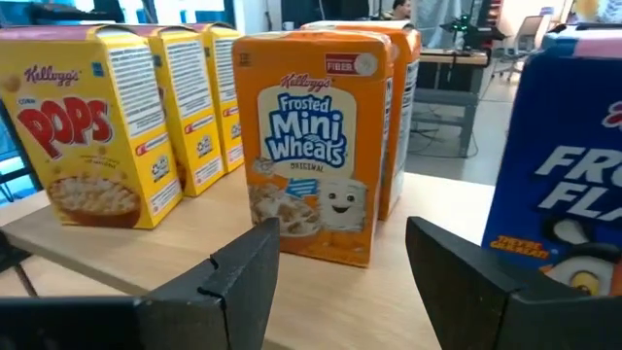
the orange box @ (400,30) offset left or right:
Right: 1.4 inches.
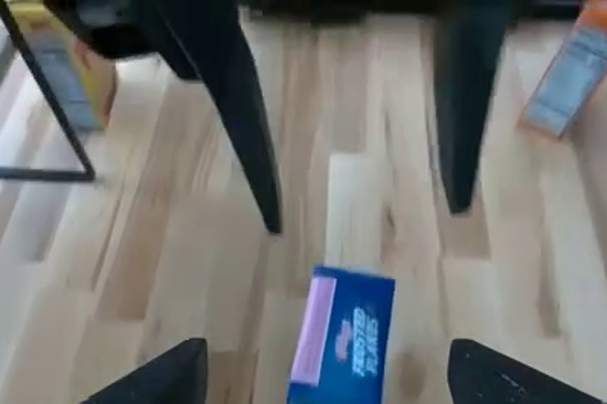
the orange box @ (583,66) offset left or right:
Right: 8.7 inches.
